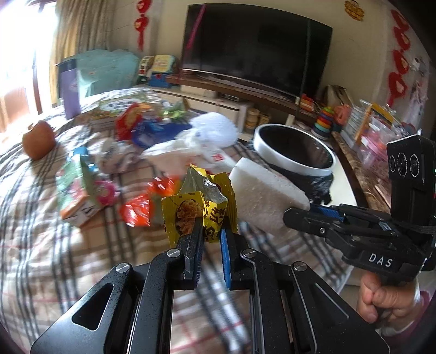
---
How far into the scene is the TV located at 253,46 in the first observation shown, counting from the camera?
38.1 in
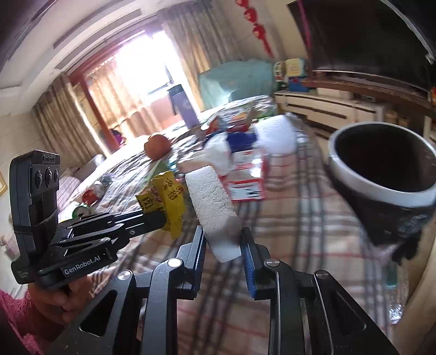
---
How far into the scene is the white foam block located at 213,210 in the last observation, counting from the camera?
4.6 in
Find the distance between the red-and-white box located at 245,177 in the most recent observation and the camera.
8.0 in
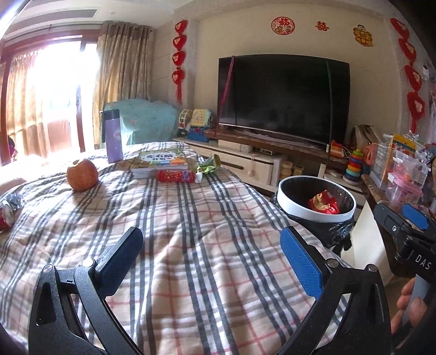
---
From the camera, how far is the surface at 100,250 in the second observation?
3.5 in
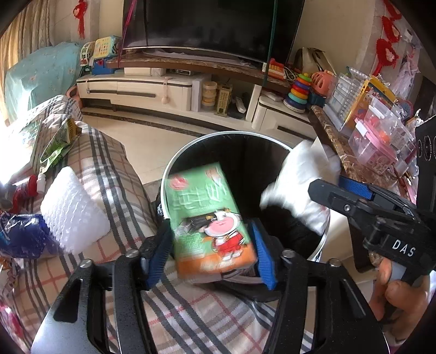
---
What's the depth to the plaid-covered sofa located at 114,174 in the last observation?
7.8 in
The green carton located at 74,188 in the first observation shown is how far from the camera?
5.7 in
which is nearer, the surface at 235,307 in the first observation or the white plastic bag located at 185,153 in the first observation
the surface at 235,307 in the first observation
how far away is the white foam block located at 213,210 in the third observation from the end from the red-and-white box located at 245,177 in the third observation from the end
3.9 in
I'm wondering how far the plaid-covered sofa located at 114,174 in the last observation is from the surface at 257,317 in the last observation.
9.4 in
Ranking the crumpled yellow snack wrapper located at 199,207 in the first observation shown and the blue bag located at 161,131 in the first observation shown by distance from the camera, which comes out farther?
the blue bag
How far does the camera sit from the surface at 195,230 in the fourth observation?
4.1 in
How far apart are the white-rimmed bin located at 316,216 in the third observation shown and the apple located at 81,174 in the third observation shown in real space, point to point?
20.8 in
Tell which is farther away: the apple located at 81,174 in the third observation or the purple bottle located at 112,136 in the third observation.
the purple bottle
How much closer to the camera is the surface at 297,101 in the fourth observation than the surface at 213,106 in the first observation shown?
17.0 in
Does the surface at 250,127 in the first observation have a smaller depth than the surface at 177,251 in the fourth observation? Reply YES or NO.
NO
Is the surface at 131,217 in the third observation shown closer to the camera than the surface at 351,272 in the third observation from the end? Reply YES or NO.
NO
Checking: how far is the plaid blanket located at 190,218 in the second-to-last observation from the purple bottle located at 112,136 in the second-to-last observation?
16.6 in
